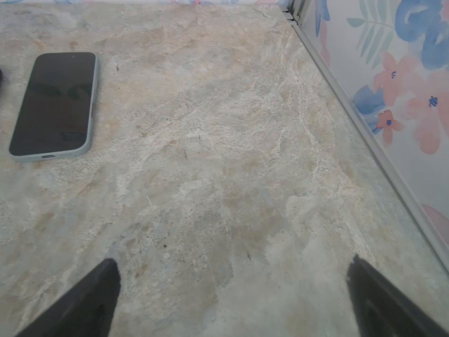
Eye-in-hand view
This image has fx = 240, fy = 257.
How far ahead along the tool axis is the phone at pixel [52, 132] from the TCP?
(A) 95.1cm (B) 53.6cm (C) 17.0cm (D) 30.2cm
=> (C) 17.0cm
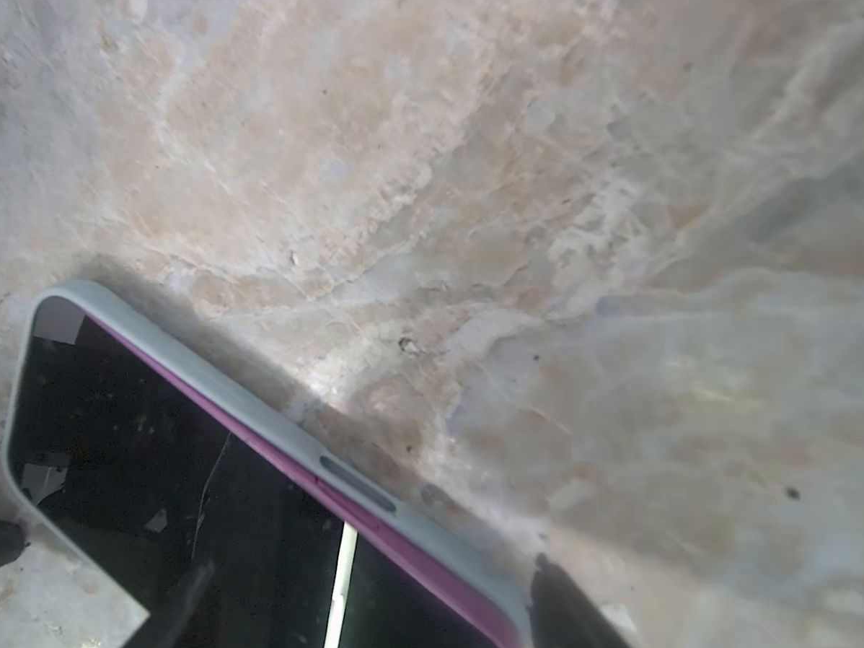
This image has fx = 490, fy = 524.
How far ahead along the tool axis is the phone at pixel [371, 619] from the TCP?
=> 1.0cm
